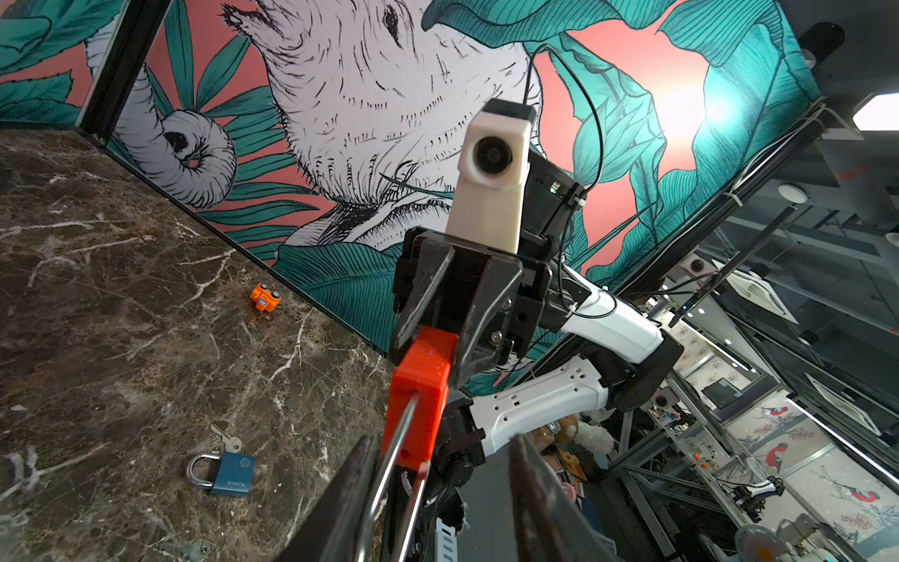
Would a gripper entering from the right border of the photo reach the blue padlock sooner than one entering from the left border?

no

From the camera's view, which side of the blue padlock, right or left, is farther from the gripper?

left

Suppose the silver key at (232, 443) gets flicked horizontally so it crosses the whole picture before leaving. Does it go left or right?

right

